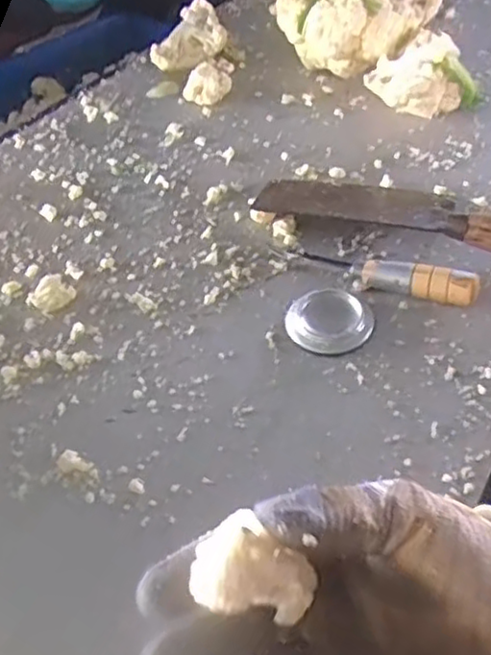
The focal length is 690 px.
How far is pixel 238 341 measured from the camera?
1.679 ft

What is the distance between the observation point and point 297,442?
0.45 m

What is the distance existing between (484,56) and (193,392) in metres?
0.58

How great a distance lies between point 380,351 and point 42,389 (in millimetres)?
239

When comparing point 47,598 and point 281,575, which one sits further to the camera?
point 47,598

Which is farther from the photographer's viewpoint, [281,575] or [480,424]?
[480,424]

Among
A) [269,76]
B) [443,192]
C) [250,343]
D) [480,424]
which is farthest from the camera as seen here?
[269,76]

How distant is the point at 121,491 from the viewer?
0.43 meters

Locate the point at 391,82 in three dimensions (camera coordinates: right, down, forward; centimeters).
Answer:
(15.0, -25.3, 68.3)

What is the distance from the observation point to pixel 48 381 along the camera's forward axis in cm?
50.3

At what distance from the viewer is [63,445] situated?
463 mm

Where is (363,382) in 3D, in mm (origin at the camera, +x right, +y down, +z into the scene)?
(82, 38, 473)

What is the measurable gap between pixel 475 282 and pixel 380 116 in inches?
11.51

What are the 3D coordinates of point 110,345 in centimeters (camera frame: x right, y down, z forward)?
(-10.0, 1.2, 52.2)

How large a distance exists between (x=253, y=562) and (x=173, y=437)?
0.23 meters

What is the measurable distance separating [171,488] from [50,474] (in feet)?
0.26

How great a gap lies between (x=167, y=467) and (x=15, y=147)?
44.6cm

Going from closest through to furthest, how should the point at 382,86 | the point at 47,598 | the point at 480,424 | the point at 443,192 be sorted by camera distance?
1. the point at 47,598
2. the point at 480,424
3. the point at 443,192
4. the point at 382,86

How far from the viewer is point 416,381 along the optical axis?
18.39 inches

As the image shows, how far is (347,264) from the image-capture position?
1.794ft

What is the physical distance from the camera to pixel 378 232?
0.57 meters

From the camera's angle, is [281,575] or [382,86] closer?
[281,575]

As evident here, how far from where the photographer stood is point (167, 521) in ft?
1.36
